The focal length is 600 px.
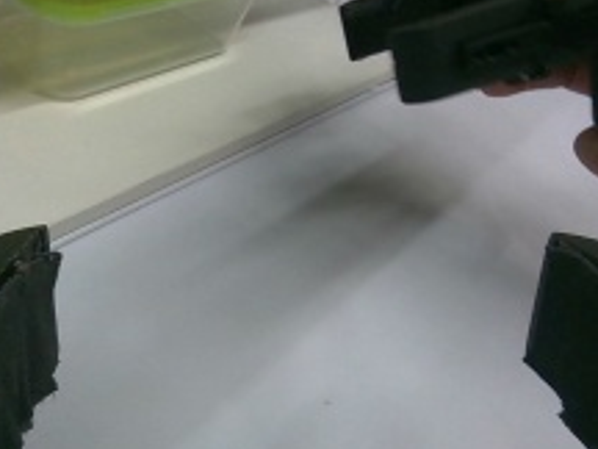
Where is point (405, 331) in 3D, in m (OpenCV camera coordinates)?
(0.043, 0.044, 0.249)

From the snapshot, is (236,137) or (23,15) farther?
(236,137)

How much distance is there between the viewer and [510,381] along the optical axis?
0.249 meters

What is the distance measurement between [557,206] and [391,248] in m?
0.135

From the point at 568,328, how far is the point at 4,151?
8.19 inches

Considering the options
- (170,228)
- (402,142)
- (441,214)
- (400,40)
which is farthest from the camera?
(402,142)

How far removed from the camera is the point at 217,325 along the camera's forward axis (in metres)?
0.218

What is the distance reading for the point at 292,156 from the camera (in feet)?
1.022

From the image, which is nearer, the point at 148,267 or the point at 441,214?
the point at 148,267

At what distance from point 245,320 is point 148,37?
13.9 cm

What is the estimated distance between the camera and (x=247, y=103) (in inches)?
12.16

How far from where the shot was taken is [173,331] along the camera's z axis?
21.0 cm

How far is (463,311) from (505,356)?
0.025m

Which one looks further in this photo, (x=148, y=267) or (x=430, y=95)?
(x=148, y=267)

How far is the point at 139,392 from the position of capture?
0.189 m

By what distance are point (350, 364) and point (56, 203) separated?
0.125 metres

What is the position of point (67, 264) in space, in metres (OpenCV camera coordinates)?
(-0.086, 0.015, 0.214)

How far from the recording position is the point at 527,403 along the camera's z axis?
0.244m

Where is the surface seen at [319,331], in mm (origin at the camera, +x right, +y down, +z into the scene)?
(7, 41, 233)

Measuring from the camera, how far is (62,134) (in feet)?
0.799

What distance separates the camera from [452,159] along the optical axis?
364 mm

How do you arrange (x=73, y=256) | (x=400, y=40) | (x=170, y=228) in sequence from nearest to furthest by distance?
1. (x=400, y=40)
2. (x=73, y=256)
3. (x=170, y=228)

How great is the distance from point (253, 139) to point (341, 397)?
0.454ft
